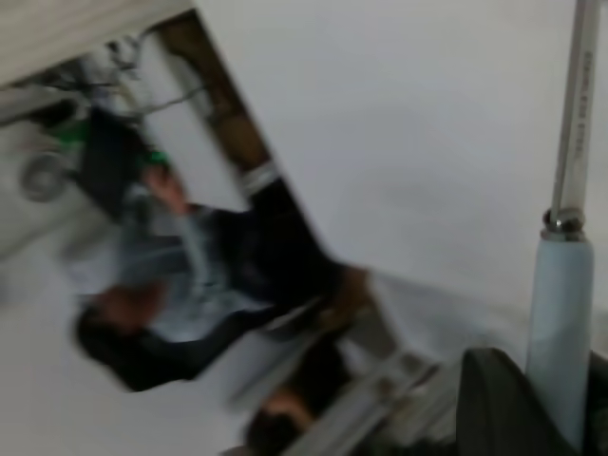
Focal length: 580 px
[request] Distance between point (50, 383) and the blurred person located at (161, 294) please
A rough figure will do.
[reply] 4 feet.
[request] Say the depth of the blurred person located at (161, 294). A rough figure will do.
[reply] 7 feet.
[request] i need the depth for point (87, 368)
A rough figure will do.
[reply] 10 feet.
[request] Where along the depth axis is point (178, 300), counting from the camera? A rough figure will do.
[reply] 7 feet.
